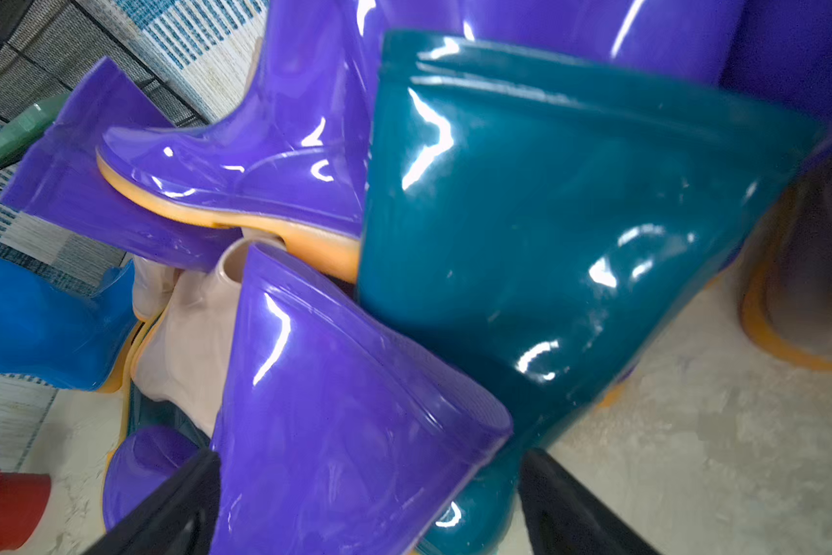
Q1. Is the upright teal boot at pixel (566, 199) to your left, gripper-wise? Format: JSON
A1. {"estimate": false}

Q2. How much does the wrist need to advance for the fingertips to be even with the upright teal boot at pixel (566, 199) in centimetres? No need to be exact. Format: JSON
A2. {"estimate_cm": 7}

